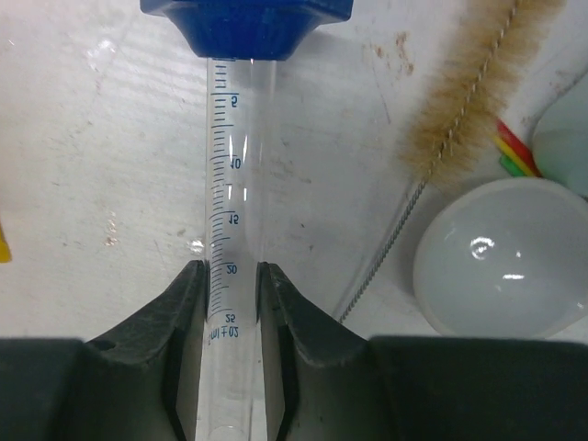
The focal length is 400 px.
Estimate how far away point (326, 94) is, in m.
0.151
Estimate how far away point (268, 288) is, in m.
0.115
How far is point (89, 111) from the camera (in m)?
0.159
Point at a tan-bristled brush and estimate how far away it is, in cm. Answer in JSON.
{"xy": [496, 41], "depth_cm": 13.7}
